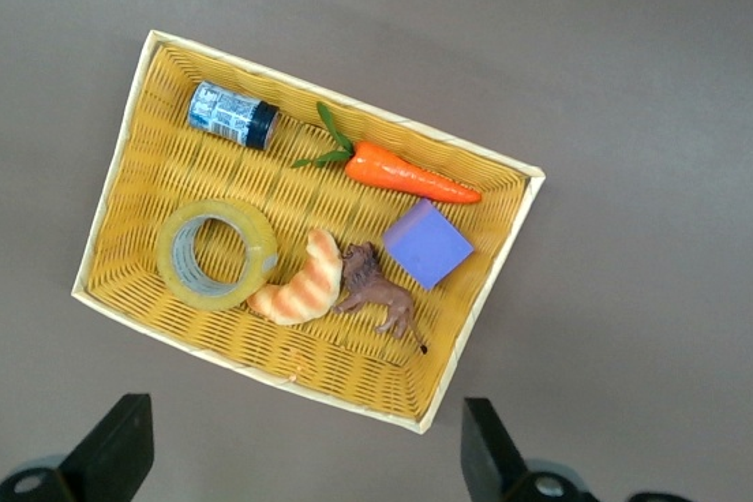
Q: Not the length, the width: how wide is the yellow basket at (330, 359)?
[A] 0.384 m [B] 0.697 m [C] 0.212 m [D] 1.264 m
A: A
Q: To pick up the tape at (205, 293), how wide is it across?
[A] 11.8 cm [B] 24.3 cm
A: A
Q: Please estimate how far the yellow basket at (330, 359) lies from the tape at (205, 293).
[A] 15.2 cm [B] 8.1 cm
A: A
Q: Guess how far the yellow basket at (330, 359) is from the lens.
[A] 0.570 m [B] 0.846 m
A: A
